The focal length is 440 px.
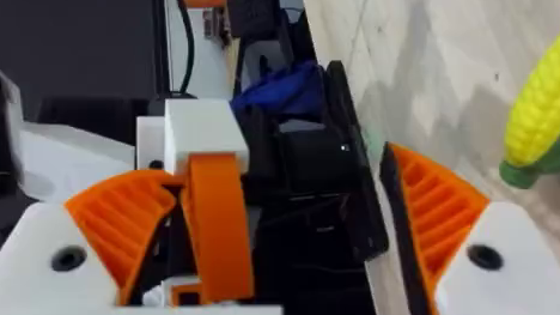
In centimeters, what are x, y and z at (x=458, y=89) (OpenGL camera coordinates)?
(10.7, 4.1, -26.6)

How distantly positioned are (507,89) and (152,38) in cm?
259.6

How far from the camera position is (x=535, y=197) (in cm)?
21.6

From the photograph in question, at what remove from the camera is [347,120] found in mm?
426

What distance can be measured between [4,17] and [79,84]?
597mm

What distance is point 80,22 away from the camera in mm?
2508

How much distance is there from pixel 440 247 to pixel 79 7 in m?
2.85

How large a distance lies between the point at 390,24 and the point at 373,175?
13.6 cm

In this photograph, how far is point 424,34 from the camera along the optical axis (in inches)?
11.64

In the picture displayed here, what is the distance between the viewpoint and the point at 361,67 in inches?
15.79

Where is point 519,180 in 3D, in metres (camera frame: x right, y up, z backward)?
(0.103, -0.010, -0.193)

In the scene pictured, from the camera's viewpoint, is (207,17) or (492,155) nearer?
(492,155)

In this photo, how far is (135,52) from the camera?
253.2cm

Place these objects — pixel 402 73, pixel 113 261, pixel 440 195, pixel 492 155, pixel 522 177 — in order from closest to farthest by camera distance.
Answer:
pixel 113 261
pixel 440 195
pixel 522 177
pixel 492 155
pixel 402 73

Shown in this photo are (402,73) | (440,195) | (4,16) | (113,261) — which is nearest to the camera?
(113,261)

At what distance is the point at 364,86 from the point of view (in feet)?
1.32

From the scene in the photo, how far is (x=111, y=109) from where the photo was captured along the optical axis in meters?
0.33

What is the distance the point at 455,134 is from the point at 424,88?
0.05 metres

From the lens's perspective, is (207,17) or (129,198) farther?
(207,17)

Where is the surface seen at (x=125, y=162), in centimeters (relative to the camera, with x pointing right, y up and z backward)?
(-10.5, -0.3, -29.2)

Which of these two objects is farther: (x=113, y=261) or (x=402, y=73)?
(x=402, y=73)

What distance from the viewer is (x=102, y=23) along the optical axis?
252.7 cm

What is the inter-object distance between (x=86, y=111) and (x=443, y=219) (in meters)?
0.28
